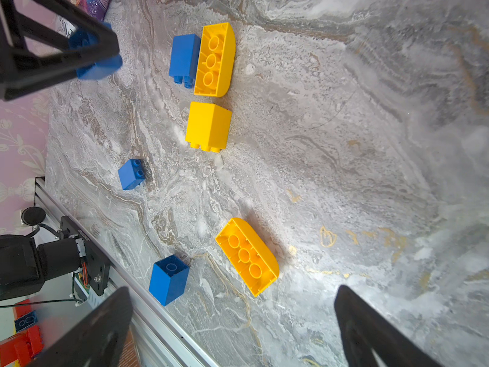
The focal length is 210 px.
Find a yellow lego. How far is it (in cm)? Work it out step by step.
Location: (249, 254)
Edges: (233, 265), (264, 243)
Apparent span = sqrt((264 - 233)**2 + (265 - 243)**2) = 38 px
True span ~ 3.8 cm
Depth = focal length * true span / apparent span = 210 * 3.8 / 38 = 21.0 cm
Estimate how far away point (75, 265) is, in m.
0.401
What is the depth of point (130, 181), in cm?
30.6
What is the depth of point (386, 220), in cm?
15.5
